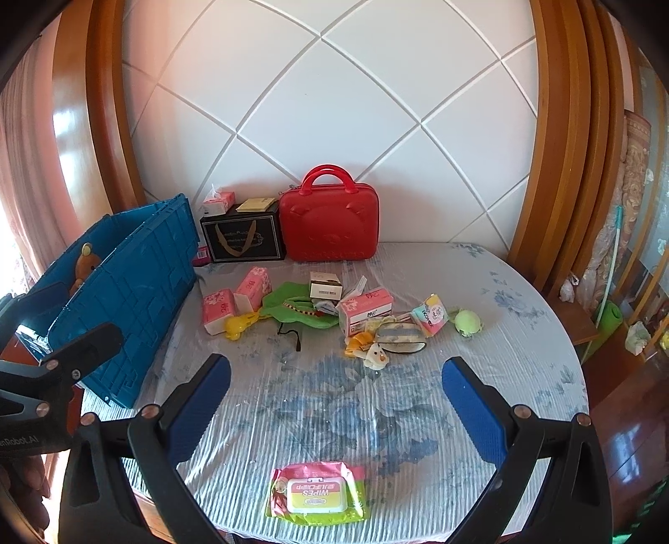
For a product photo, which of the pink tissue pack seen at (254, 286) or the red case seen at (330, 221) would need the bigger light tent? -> the red case
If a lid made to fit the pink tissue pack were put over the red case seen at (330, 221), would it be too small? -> yes
